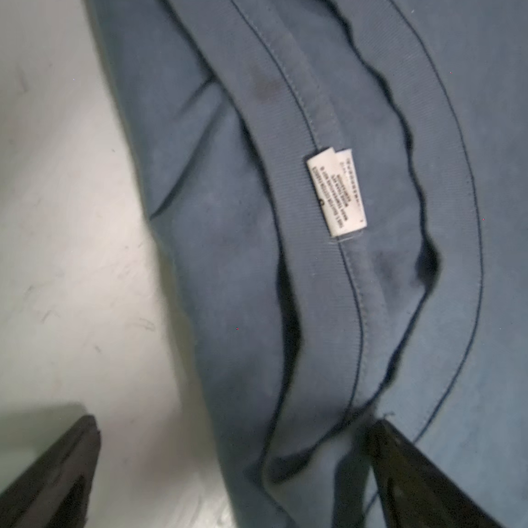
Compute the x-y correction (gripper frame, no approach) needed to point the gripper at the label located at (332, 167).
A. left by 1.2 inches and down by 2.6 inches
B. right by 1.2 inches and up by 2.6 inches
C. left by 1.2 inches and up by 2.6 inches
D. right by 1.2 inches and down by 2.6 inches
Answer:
B. right by 1.2 inches and up by 2.6 inches
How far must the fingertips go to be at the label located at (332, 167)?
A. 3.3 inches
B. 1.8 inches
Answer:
A. 3.3 inches
